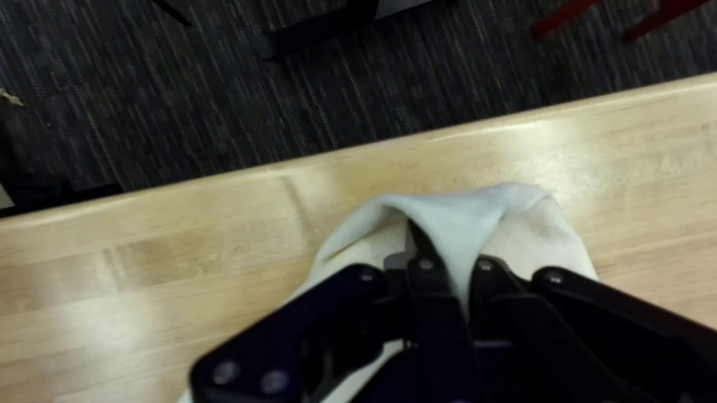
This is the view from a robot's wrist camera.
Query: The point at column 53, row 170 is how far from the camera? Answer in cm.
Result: Approximately 118.2 centimetres.
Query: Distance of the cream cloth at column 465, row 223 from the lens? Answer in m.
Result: About 0.147 metres.
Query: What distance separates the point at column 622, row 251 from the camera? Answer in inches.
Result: The point at column 622, row 251 sits about 9.3 inches away.
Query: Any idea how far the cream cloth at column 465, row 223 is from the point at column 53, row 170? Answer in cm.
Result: Estimated: 138.5 centimetres.
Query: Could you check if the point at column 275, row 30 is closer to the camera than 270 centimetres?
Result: Yes.
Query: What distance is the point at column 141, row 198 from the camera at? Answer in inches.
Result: Maybe 8.8 inches.
